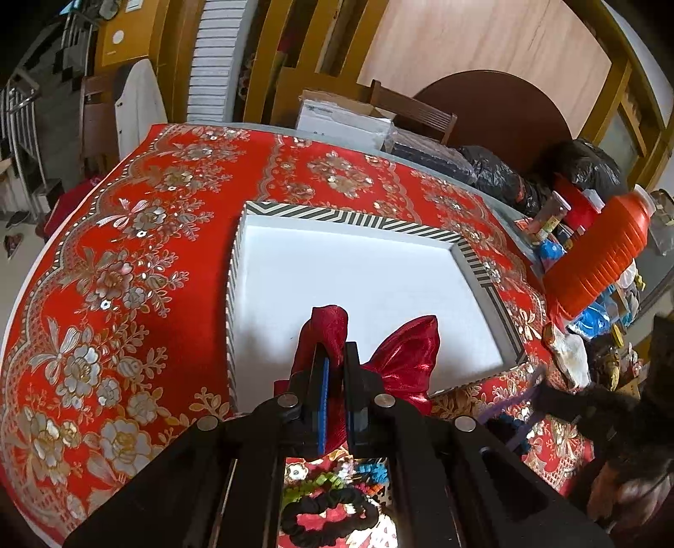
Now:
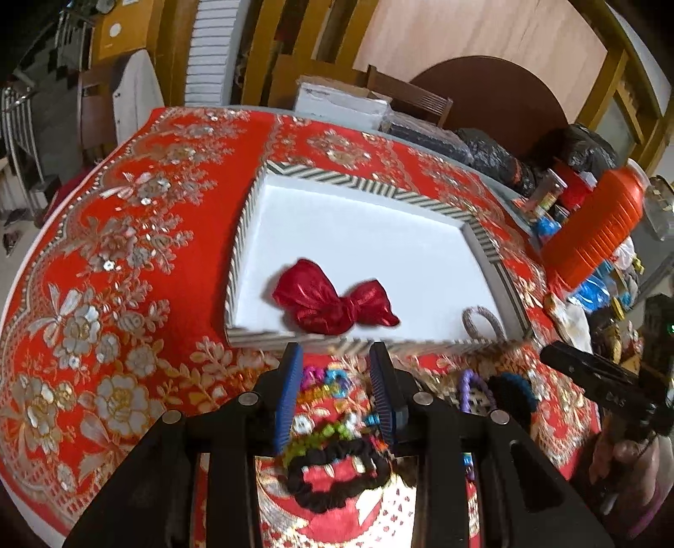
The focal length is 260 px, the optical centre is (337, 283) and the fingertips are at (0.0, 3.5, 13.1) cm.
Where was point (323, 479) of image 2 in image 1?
[316, 520]
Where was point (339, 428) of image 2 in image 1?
[331, 478]
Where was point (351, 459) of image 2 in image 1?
[342, 505]
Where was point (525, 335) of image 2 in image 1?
[518, 360]
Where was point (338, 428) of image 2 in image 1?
[330, 477]
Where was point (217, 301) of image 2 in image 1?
[214, 351]
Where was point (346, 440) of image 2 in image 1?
[338, 489]
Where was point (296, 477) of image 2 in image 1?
[290, 521]
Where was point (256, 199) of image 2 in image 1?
[241, 242]
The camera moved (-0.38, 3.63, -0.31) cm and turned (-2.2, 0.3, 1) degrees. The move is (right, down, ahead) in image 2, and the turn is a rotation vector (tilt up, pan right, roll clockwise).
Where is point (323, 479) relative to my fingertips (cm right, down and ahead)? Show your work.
Same point in image 1: (316, 520)
Lens distortion: too large to triangulate
Depth by eye ≈ 14.2 cm
Right of the camera ≈ -1.0 cm
Down from the camera ≈ 13.6 cm
From the fingertips = (right, down, depth) − fingertips = (-1.0, 13.6, 14.2) − (0.0, 3.5, 13.1) = (-1.0, 10.1, 1.1) cm
Is that point where the fingertips would close? no
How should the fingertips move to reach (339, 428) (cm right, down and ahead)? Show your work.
Same point in image 1: (331, 478)
Lens distortion: too large to triangulate
Depth by eye ≈ 15.7 cm
Right of the camera ≈ 0.2 cm
Down from the camera ≈ 9.8 cm
From the fingertips = (right, down, depth) − fingertips = (0.2, 9.8, 15.7) − (0.0, 3.5, 13.1) = (0.2, 6.3, 2.6) cm
Is that point where the fingertips would close? no
